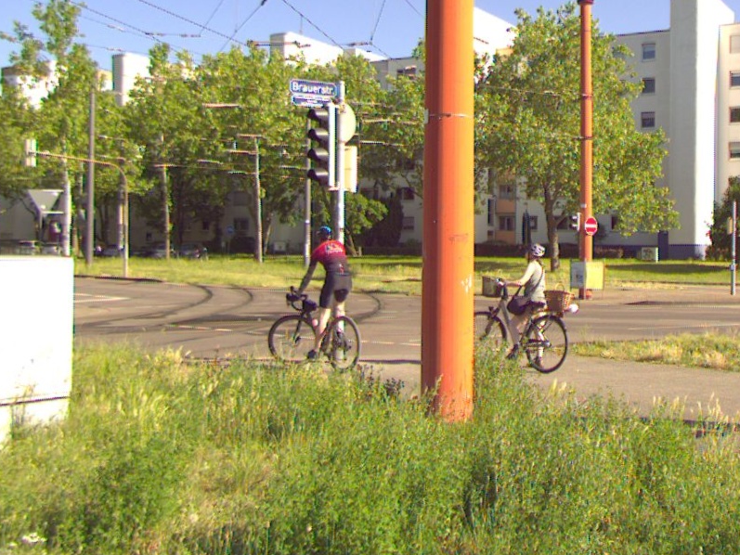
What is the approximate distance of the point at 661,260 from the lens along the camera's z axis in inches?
2374

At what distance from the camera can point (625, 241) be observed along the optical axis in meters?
74.9

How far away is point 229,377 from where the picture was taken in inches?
323

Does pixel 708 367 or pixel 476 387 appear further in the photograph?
pixel 708 367

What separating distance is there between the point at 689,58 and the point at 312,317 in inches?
2473

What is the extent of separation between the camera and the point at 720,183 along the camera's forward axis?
230ft

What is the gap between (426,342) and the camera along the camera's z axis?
25.0 ft

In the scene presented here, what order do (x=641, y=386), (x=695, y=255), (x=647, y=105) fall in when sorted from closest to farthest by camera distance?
1. (x=641, y=386)
2. (x=695, y=255)
3. (x=647, y=105)

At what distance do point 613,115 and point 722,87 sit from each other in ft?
46.4

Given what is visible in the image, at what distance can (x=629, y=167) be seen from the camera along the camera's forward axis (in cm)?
5297

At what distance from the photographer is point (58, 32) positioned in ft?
152

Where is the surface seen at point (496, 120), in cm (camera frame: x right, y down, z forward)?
(738, -882, 5239)

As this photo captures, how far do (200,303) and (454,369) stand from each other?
63.8 ft

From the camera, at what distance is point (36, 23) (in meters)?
47.4

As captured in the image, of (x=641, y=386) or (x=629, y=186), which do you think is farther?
(x=629, y=186)

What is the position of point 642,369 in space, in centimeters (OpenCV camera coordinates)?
(339, 111, 1104)

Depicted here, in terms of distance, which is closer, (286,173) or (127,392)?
(127,392)

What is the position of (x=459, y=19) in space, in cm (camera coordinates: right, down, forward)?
(75, -208, 755)

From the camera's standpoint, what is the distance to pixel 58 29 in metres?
46.0

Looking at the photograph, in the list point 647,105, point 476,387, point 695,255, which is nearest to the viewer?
point 476,387

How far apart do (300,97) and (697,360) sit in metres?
6.44

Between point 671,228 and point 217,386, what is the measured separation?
65281 millimetres

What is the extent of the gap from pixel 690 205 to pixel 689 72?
9.86 meters
